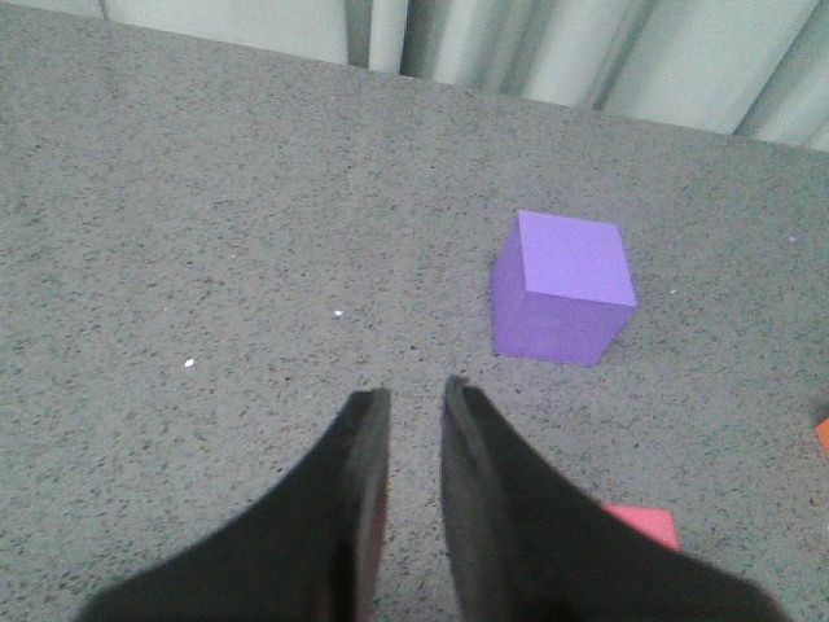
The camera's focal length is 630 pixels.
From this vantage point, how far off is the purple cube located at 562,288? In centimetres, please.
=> 33.5 cm
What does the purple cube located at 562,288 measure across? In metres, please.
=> 0.087 m
